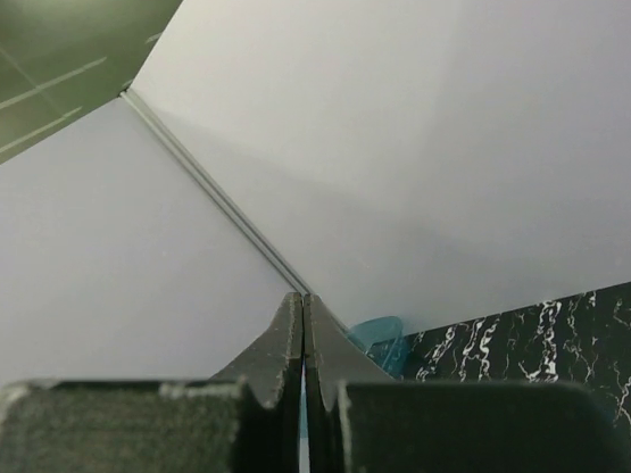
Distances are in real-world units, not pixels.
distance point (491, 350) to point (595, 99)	50.9cm
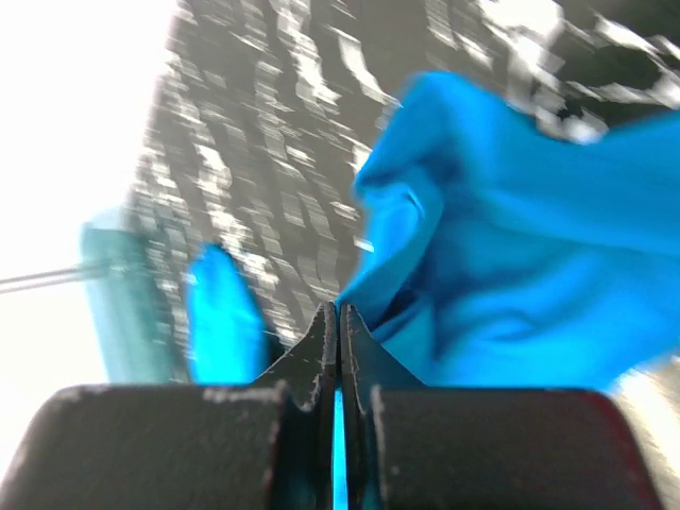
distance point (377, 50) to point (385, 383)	24.4cm
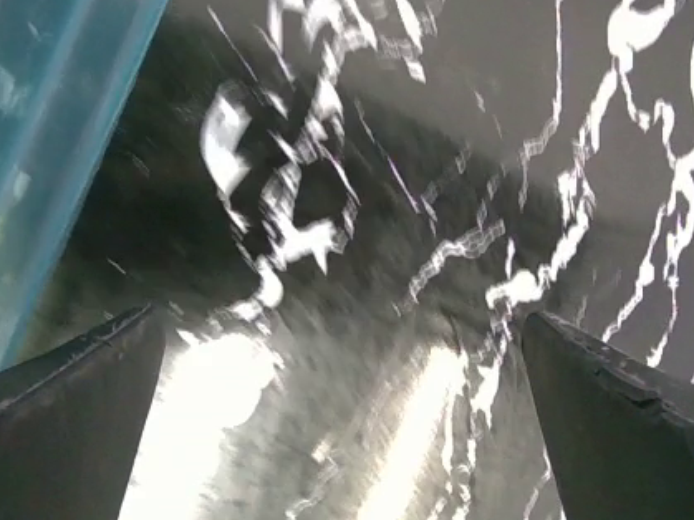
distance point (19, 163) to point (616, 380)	15.4cm
